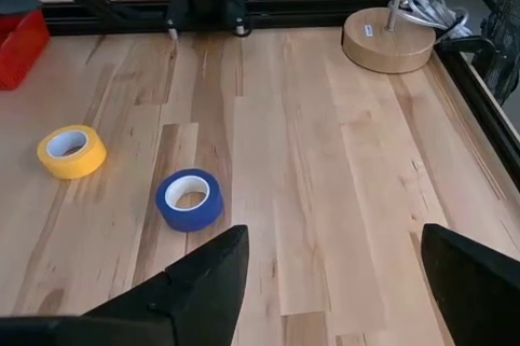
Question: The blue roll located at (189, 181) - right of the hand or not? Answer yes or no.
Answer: no

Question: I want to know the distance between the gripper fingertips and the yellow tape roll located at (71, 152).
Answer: Close to 41.4 cm.

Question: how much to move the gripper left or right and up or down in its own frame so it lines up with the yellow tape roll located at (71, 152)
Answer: Move 28.7 cm to the left and 5.9 cm down.

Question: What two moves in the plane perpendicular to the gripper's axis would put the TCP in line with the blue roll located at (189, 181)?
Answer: To center the blue roll located at (189, 181) on the tool axis, the gripper moves 13.5 cm to the left and 7.6 cm down.

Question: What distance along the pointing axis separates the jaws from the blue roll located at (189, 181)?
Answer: I'd say 24.4 cm.

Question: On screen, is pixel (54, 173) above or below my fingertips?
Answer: In the photo, pixel (54, 173) is above the fingertips.

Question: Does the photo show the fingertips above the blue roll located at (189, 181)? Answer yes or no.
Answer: No.

